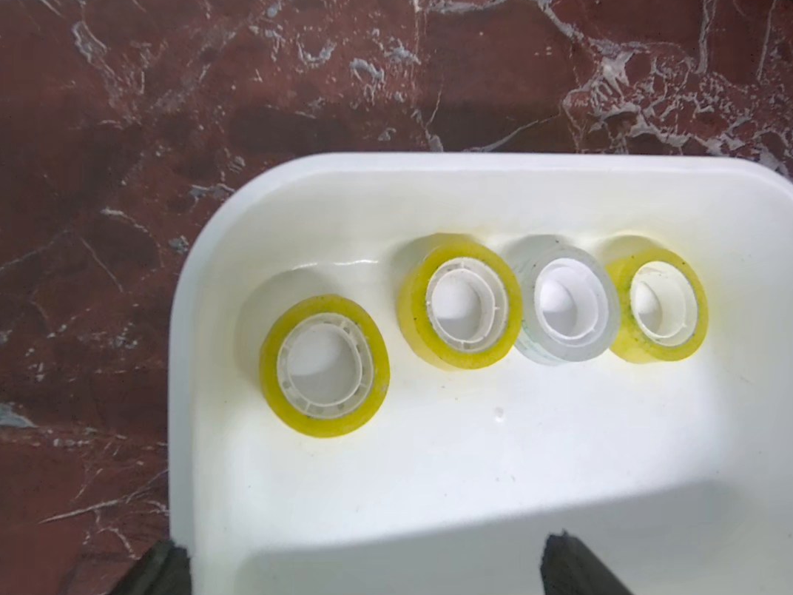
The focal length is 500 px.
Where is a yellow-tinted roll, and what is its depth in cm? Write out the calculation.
Position in the image: (664, 332)
Edge pixels: (655, 247), (661, 360)
Size in the image = √((661 - 655)² + (360 - 247)²) = 113 px
Actual size ≈ 4.7 cm
Distance = focal length · actual size / size in the image = 500 · 4.7 / 113 = 20.8 cm
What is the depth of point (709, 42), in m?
0.288
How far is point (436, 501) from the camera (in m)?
0.200
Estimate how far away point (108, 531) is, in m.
0.174
